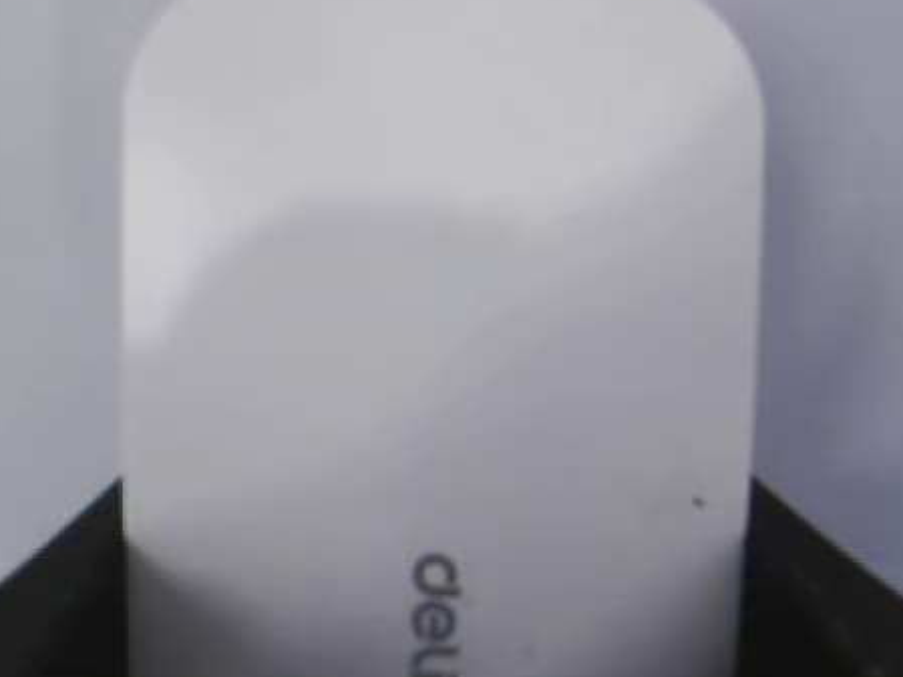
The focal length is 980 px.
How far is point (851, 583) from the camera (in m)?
0.088
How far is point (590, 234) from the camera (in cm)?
9.4
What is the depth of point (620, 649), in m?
0.098
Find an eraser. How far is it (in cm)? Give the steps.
Position in the image: (435, 312)
Opposite edges: (123, 397), (753, 397)
Size in pixels = 753 − 123 = 630 px
Physical size ≈ 6.1 cm
Depth = focal length × physical size / size in pixels = 980 × 6.1 / 630 = 9.5 cm
